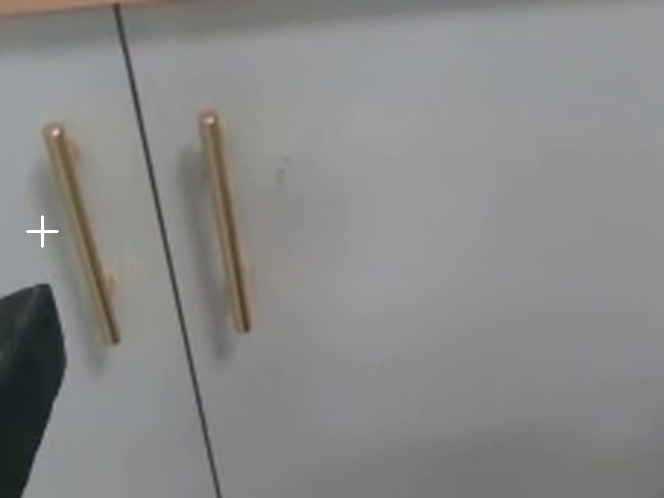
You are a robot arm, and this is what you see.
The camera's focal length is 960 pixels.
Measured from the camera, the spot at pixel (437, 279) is 0.621 m away.
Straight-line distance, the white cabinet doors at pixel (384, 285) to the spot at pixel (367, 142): 0.107 m.
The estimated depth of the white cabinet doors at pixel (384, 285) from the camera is 0.619 m.
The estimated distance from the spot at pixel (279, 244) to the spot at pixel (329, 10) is 0.148 m.
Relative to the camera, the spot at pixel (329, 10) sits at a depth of 0.505 m.
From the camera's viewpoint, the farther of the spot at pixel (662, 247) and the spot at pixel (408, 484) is the spot at pixel (408, 484).
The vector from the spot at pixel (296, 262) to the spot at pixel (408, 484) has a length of 0.245 m.
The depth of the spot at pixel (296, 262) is 0.598 m.
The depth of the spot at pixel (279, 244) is 0.588 m.
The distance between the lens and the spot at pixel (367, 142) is 0.554 m.
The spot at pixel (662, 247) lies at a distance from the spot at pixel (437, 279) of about 0.152 m.
